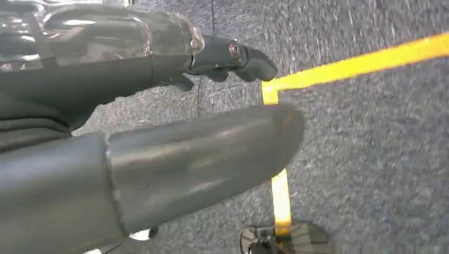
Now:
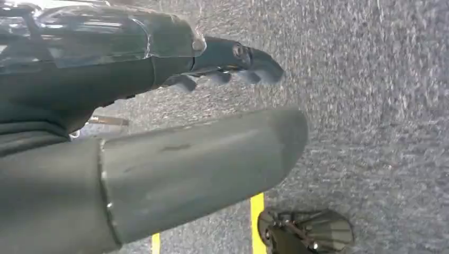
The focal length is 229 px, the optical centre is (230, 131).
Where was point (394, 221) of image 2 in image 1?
[360, 235]
